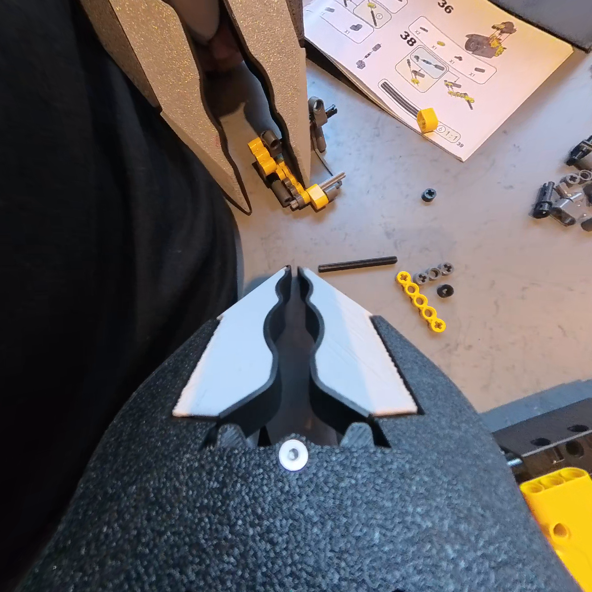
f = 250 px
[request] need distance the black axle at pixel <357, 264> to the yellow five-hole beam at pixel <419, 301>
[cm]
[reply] 4.2 centimeters.
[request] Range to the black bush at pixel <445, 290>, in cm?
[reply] 14.5 centimeters.
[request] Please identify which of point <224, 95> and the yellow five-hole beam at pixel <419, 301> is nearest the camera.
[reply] The yellow five-hole beam at pixel <419, 301>.
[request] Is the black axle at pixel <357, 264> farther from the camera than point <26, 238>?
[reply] Yep.
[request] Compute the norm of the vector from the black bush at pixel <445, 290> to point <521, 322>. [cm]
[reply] 4.3 centimeters.
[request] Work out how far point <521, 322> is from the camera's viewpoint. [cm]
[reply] 13.8 centimeters.
